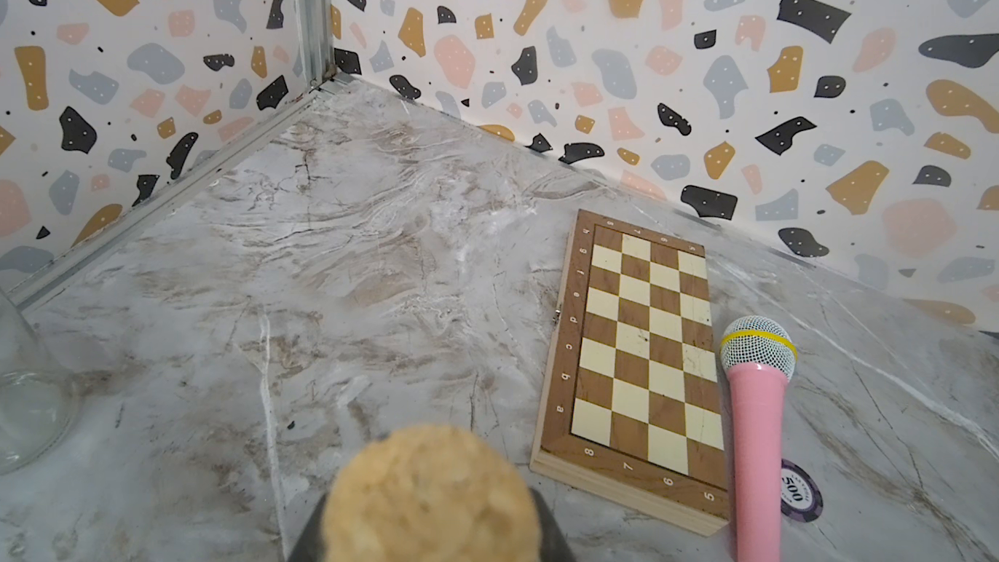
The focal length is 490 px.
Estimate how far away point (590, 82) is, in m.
0.543
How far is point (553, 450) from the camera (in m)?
0.317
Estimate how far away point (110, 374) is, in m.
0.355
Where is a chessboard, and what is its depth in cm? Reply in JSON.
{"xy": [628, 430], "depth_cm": 33.0}
